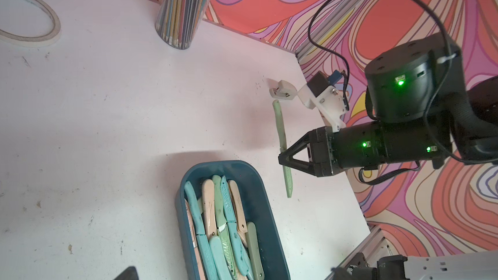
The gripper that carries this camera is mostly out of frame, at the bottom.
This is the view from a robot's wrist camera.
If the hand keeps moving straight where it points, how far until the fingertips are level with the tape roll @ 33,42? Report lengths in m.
~0.264 m
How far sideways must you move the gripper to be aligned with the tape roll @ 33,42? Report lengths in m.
0.287 m left
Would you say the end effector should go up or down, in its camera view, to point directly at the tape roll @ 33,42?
up
